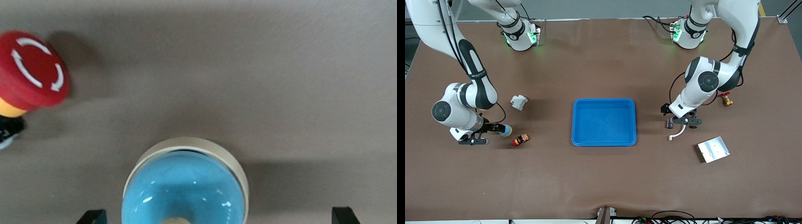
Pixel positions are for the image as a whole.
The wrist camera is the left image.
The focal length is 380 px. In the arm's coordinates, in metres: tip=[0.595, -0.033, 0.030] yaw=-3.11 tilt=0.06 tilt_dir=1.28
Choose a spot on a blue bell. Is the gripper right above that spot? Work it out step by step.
Blue bell: pixel (184, 207)
Where the gripper would land: (220, 209)
Error right in the picture ~ -0.016 m
Error up in the picture ~ 0.002 m
Picture right, in the arm's axes = (cos(yaw), sin(yaw)) = (cos(-3.11), sin(-3.11)) = (-1.000, -0.032)
Picture up, in the arm's axes = (-sin(yaw), cos(yaw)) = (0.032, -1.000)
Move = error right * picture right + error up * picture up = -0.016 * (-1.000, -0.032) + 0.002 * (0.032, -1.000) = (0.016, -0.001) m
Goal = tip + move = (0.595, -0.033) + (0.016, -0.001) = (0.611, -0.034) m
Distance to move = sqrt(0.016**2 + (-0.001)**2) = 0.016 m
Lined up (within 0.02 m)? 0.016 < 0.02, so yes
